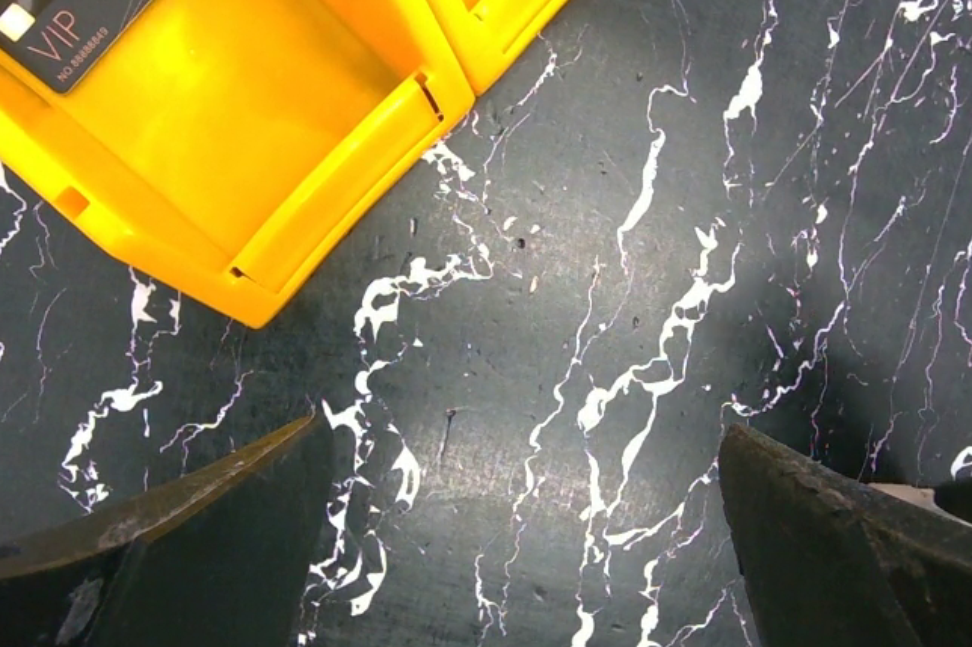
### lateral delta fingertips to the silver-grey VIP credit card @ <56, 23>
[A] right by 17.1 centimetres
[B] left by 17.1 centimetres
[B] left by 17.1 centimetres

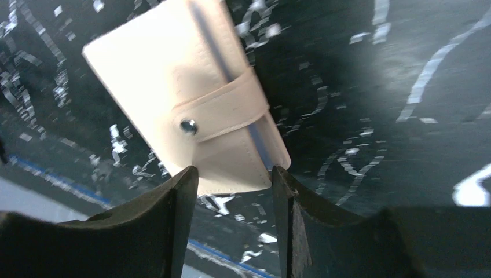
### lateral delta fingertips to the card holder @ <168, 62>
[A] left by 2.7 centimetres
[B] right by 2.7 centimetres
[A] left by 2.7 centimetres

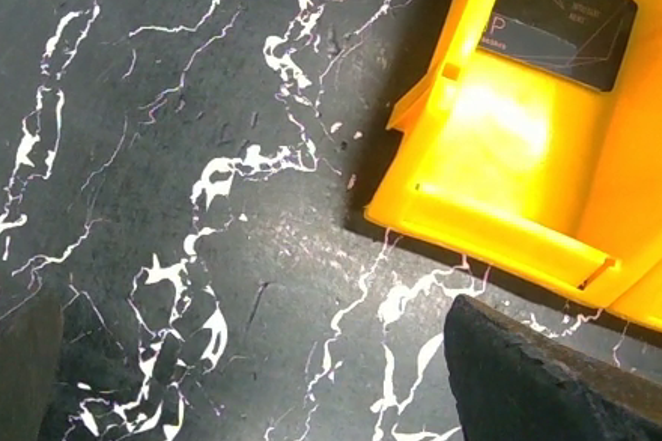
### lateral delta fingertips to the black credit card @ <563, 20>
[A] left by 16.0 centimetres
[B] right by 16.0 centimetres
[B] right by 16.0 centimetres

